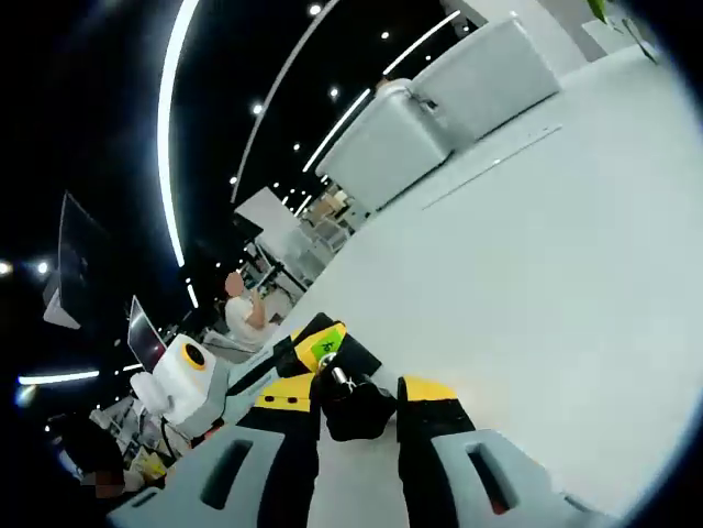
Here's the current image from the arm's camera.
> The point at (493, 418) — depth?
approx. 7.1 centimeters
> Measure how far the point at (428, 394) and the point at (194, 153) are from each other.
approx. 363.8 centimeters
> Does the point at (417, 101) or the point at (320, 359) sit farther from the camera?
the point at (417, 101)
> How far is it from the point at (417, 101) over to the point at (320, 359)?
approx. 75.5 centimeters
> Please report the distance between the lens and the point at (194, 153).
approx. 234.4 centimeters
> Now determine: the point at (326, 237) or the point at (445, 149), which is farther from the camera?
the point at (326, 237)
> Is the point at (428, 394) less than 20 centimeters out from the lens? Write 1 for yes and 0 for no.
1
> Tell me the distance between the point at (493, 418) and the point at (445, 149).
approx. 72.7 centimeters
